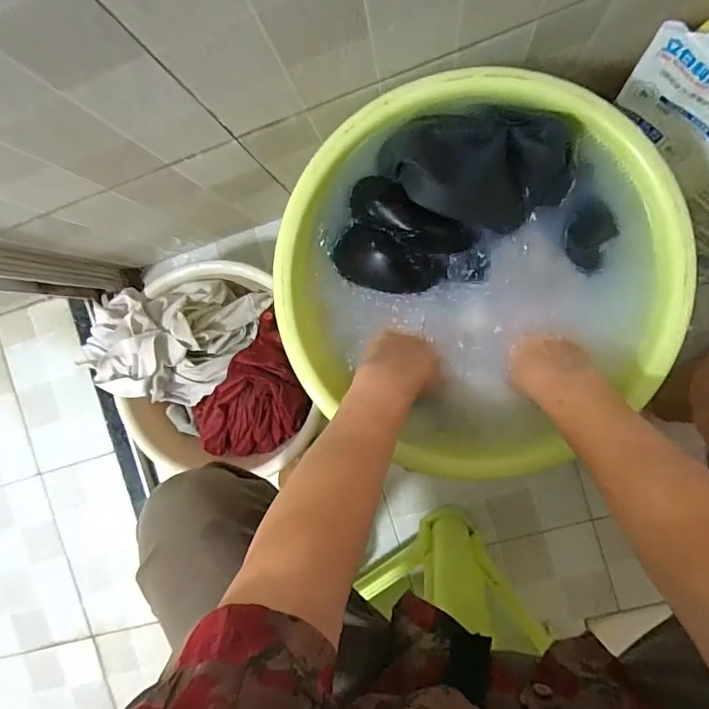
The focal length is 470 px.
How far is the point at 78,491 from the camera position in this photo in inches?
32.45

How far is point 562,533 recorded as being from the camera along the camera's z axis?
2.415 feet

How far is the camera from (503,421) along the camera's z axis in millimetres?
455

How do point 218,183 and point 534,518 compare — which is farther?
point 534,518

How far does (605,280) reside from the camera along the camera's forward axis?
433 millimetres

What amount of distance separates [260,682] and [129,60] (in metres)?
0.446

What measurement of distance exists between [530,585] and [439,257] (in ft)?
1.850

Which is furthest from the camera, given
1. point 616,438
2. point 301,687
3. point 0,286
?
point 0,286

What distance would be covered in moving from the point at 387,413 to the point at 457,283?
0.157 meters

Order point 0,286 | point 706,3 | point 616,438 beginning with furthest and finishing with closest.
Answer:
1. point 0,286
2. point 706,3
3. point 616,438

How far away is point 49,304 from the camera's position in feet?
2.631

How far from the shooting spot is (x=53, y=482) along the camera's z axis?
0.818 meters

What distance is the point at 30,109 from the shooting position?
0.382m

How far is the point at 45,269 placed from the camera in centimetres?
65.9

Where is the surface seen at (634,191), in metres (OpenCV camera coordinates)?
(0.241, -0.140, 0.407)

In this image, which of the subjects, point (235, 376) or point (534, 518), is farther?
point (534, 518)

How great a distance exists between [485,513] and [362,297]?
47.2 centimetres

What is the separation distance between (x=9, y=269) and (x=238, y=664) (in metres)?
0.608

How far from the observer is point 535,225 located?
0.440 m

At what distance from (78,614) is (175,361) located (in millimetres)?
524

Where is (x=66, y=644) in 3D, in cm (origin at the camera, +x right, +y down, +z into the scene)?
(-50.0, 50.4, 82.2)

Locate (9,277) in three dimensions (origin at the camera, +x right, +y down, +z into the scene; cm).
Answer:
(-45.4, -10.2, 62.3)

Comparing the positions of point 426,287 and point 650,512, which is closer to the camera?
point 650,512
